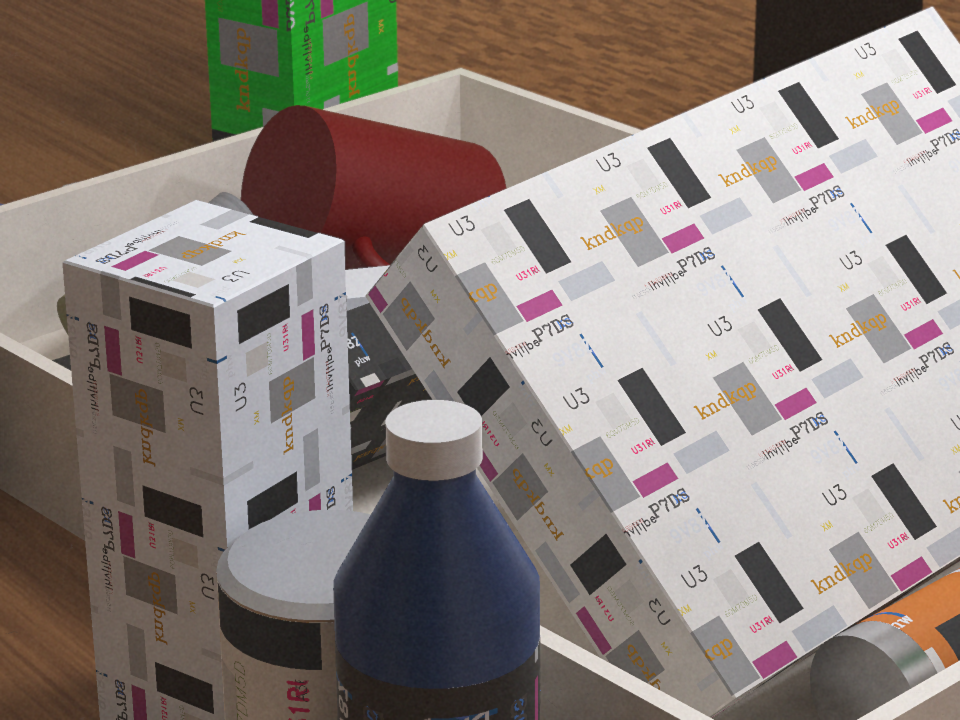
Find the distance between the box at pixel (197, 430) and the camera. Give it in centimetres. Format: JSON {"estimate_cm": 90.1}
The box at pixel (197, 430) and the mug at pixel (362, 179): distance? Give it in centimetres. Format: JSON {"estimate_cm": 39.2}
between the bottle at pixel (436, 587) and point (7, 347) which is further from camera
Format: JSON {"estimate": "point (7, 347)"}
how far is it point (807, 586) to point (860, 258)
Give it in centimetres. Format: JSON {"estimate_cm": 15.7}
